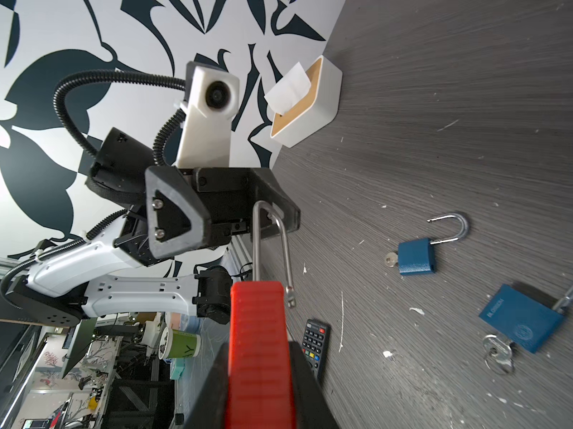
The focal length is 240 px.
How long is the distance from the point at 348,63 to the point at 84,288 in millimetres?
669

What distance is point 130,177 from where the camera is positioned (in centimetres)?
23.1

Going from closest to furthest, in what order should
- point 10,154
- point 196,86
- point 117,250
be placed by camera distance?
point 196,86 < point 117,250 < point 10,154

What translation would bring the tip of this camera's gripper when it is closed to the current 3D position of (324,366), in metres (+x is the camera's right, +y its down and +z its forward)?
(0.065, 0.157, 0.264)

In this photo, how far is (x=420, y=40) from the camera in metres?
0.40

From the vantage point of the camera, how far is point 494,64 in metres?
0.30

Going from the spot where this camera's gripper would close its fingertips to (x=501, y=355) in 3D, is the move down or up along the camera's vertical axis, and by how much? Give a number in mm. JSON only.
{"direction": "down", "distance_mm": 59}

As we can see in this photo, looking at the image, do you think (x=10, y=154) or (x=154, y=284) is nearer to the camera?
(x=154, y=284)

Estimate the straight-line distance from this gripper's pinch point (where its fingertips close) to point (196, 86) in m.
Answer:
0.18

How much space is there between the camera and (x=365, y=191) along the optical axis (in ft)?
1.30

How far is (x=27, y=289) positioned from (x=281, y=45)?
2.450 ft

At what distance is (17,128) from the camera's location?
1.573 feet

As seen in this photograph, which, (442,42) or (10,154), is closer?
(442,42)

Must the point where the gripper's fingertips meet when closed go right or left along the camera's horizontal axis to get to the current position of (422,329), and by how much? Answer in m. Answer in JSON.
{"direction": "right", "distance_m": 0.156}

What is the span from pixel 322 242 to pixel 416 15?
15.05 inches

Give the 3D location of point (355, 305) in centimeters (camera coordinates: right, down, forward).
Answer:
(9.4, 12.0, 34.9)

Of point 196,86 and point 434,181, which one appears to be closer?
point 196,86

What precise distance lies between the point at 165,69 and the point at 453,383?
0.74 metres

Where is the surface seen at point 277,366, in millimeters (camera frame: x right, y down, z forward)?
(-3, 44, 74)

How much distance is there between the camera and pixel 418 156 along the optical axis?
0.34 metres

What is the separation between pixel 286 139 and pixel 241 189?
1.386 ft

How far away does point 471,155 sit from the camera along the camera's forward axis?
0.29m

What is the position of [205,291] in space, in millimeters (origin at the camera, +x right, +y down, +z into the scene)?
(-158, 141, 450)

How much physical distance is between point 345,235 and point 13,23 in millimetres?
755

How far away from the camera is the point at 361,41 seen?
52.6cm

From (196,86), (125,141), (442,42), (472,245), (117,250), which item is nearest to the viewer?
(196,86)

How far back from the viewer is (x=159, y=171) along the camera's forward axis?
0.17m
